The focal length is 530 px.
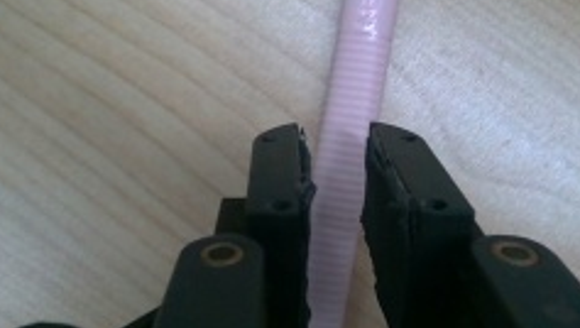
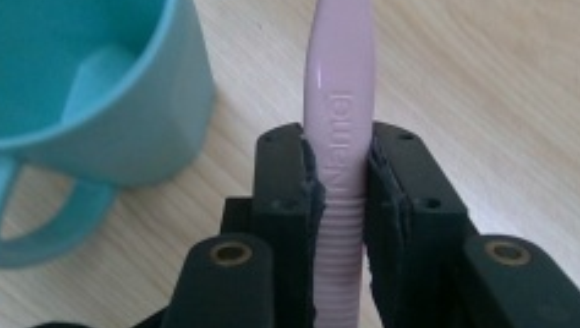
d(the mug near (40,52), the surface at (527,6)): 21 centimeters
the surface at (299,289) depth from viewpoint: 8 centimeters
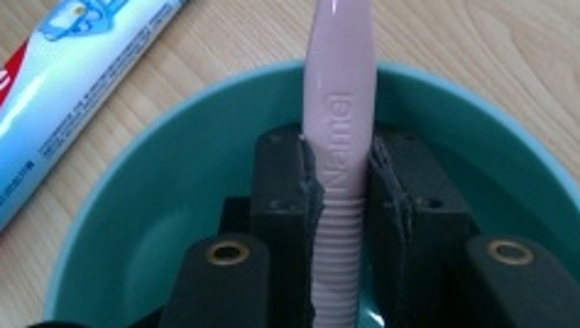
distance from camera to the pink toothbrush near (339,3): 9 centimeters
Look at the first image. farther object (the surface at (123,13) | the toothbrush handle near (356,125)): the surface at (123,13)
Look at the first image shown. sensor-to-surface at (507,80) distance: 13 centimeters
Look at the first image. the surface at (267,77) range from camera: 13 centimeters
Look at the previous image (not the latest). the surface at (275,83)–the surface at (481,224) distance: 11 centimeters
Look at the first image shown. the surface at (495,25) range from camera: 13 centimeters
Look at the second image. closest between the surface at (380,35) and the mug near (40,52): the mug near (40,52)
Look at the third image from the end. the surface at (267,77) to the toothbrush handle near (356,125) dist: 3 centimeters
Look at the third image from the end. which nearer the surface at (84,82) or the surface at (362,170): the surface at (362,170)
